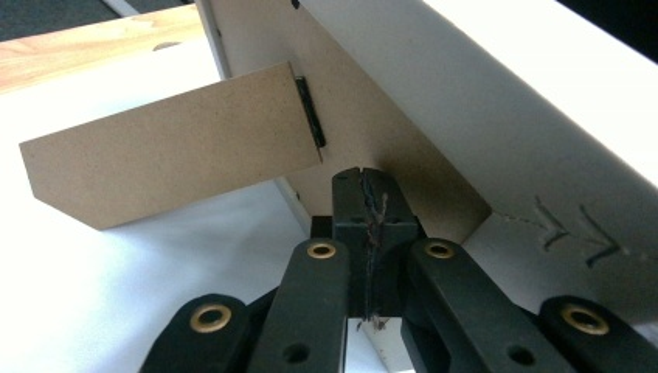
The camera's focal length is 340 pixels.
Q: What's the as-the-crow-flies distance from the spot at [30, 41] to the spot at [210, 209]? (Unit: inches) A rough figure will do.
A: 11 inches
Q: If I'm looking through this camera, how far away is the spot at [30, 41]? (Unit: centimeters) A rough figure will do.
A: 32 centimeters
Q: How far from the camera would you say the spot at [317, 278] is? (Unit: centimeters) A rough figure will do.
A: 7 centimeters
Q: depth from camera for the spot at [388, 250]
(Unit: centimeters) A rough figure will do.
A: 8 centimeters
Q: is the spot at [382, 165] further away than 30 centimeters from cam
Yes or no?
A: no
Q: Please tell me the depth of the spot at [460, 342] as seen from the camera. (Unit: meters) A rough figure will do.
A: 0.05 meters
